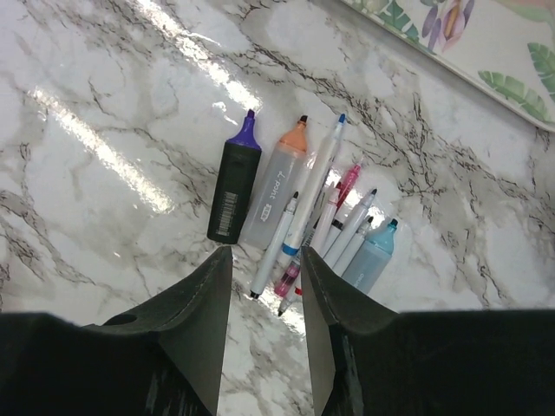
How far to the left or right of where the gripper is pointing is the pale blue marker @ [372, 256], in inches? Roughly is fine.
right by 3 inches
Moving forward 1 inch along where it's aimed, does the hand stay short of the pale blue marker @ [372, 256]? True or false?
true
